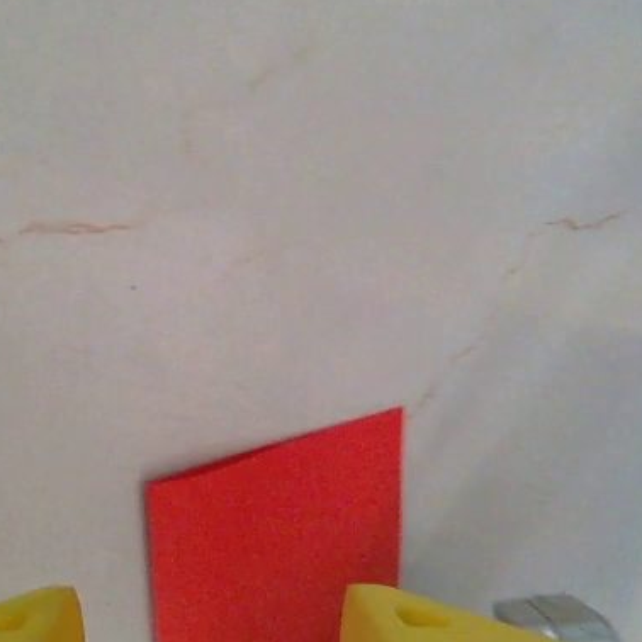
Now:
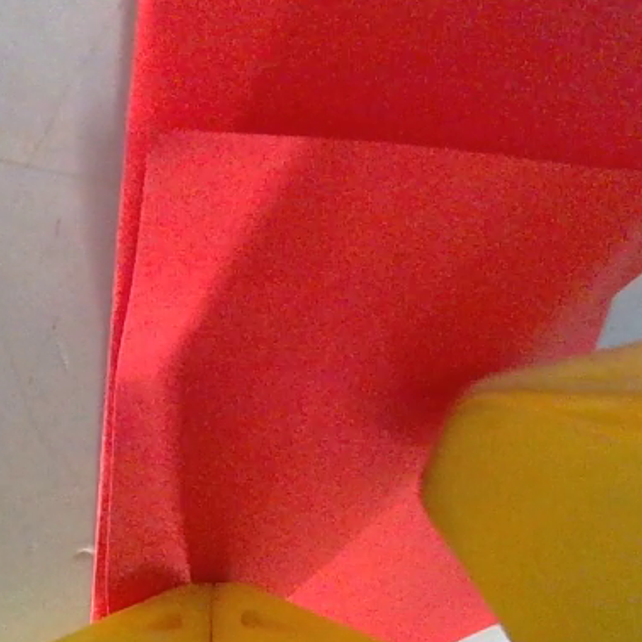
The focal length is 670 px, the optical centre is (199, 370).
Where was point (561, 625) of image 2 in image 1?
out of view
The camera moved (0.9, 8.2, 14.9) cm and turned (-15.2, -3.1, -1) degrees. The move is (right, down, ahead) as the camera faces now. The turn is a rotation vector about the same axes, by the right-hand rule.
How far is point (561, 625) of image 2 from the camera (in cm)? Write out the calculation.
Same point in image 1: out of view, so can't triangulate
Depth by eye ≈ 6.2 cm
